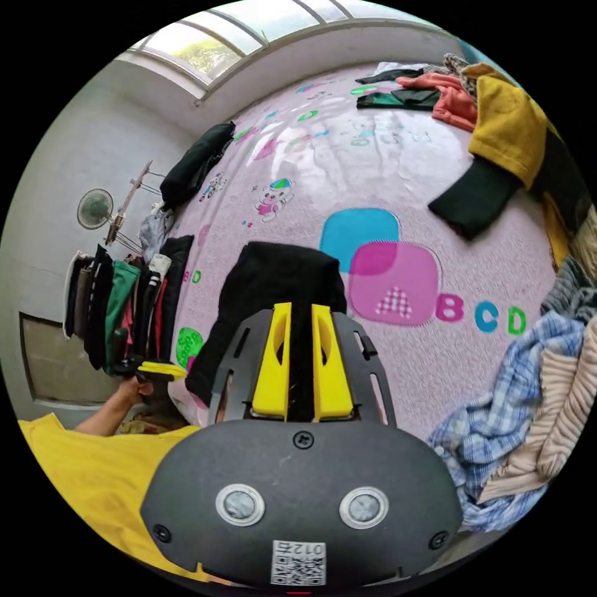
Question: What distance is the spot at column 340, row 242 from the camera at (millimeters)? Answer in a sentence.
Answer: In camera coordinates, the spot at column 340, row 242 has a depth of 290 millimeters.

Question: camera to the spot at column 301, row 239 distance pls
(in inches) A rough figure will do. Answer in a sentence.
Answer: The estimated depth of the spot at column 301, row 239 from the camera is 13 inches.

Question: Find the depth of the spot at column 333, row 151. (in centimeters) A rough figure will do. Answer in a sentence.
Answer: Seen from the camera, the spot at column 333, row 151 lies at a depth of 34 centimeters.

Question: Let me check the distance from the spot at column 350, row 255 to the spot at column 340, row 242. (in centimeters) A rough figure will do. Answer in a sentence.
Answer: The straight-line distance between the spot at column 350, row 255 and the spot at column 340, row 242 is 3 centimeters.

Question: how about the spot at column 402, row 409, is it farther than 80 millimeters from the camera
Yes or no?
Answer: Yes.

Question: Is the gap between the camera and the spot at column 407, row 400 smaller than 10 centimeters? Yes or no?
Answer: No.

